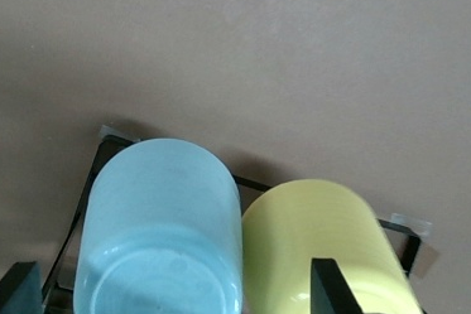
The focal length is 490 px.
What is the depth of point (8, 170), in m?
0.31
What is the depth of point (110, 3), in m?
0.30
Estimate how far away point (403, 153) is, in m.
0.34
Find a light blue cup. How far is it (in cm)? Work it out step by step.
Pixel: (158, 276)
Endpoints: (78, 259), (240, 259)
Size in the image = 240 - 78 = 162 px
Real size ≈ 5.7 cm
Distance from the camera = focal length × real size / size in the image = 490 × 5.7 / 162 = 17.2 cm
